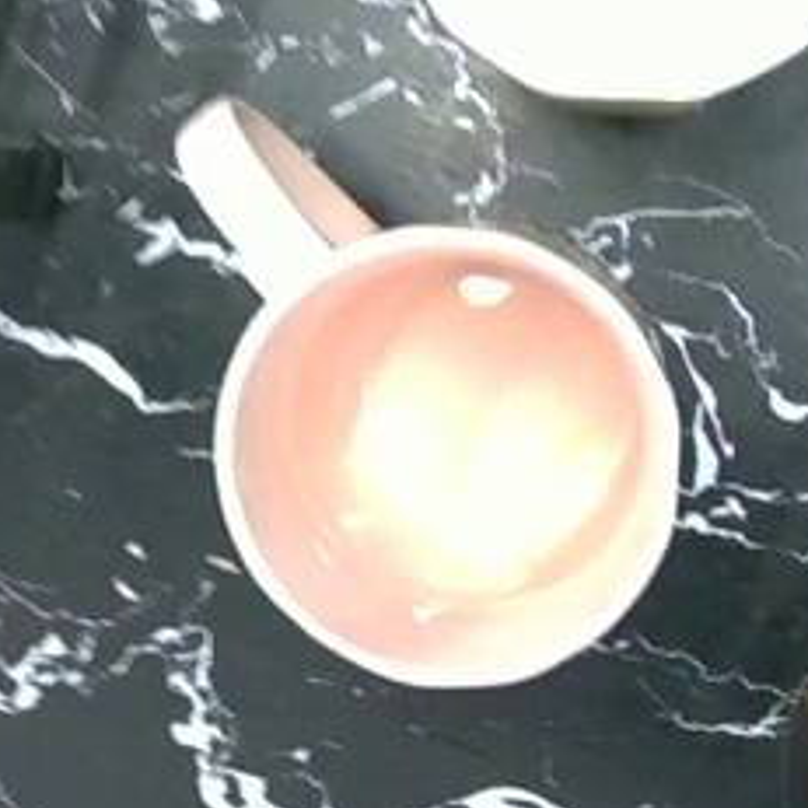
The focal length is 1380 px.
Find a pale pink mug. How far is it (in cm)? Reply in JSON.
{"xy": [449, 407], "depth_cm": 34.2}
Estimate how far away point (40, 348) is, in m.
0.36
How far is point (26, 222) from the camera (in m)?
0.35
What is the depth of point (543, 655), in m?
0.26
